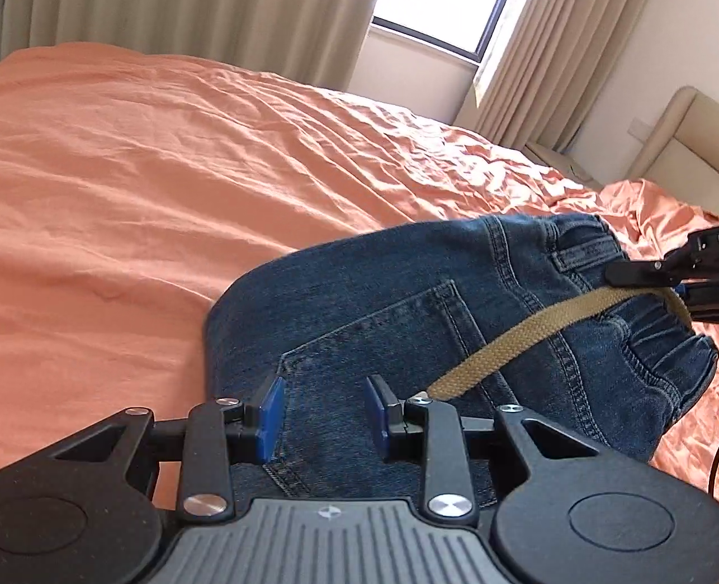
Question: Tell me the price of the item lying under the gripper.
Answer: Can't tell from the photo.

Question: Between the spot at (255, 228) and the orange bedspread at (104, 190), what's the distance? Answer in m. Leave out the unit.
Answer: 0.17

Question: Give the depth of the orange bedspread at (104, 190) relative to the camera. Answer in m. Leave out the unit.
Answer: 0.37

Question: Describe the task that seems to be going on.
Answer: A robot seems to be handling or folding a pair of jeans on a bed.

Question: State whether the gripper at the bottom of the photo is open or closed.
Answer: The gripper is open, with a gap between its two jaws.

